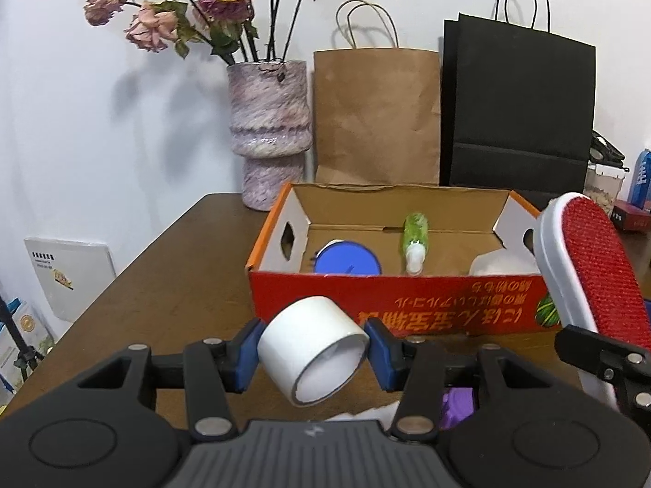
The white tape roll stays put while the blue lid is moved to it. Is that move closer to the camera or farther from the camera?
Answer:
Closer.
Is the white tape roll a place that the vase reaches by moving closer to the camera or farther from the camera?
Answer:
Closer.
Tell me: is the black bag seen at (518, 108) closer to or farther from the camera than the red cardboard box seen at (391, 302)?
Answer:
Farther.
